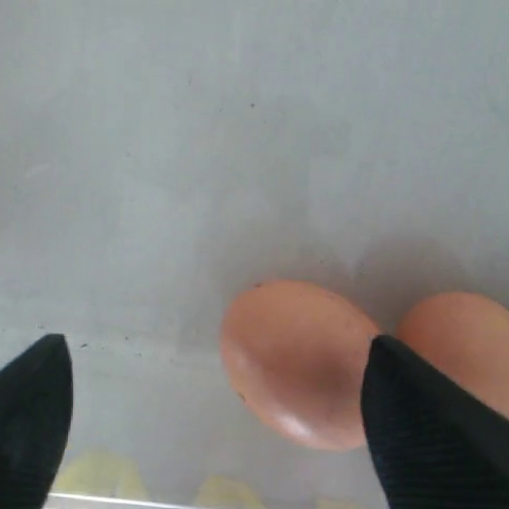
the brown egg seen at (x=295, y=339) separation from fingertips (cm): 2.5
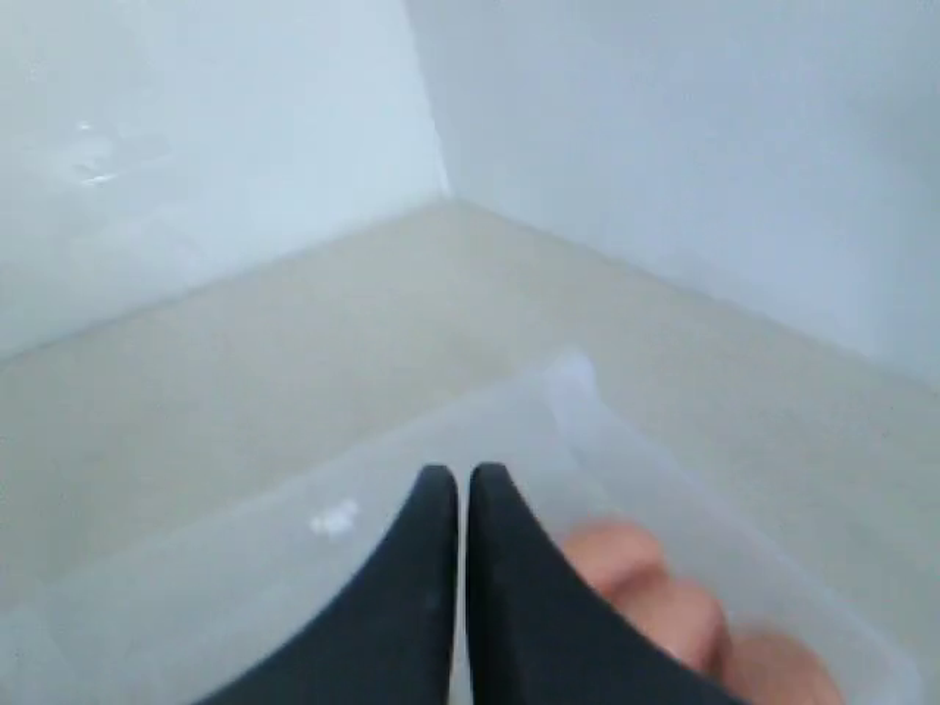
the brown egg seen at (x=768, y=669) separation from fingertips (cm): 20.6
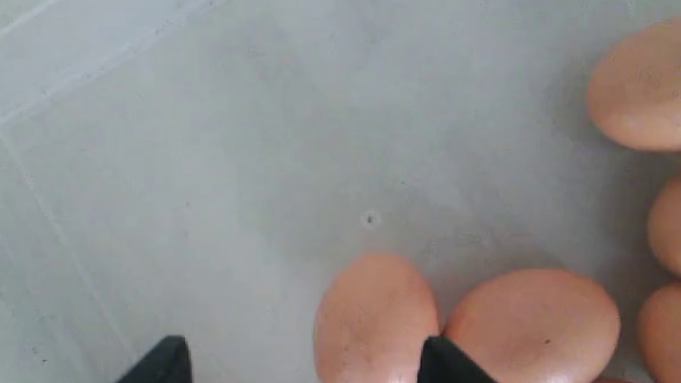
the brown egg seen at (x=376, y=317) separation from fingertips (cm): 5.9
